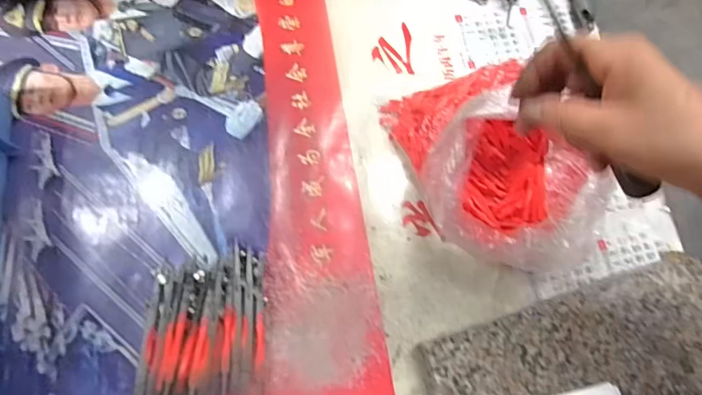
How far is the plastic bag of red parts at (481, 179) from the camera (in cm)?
38.5
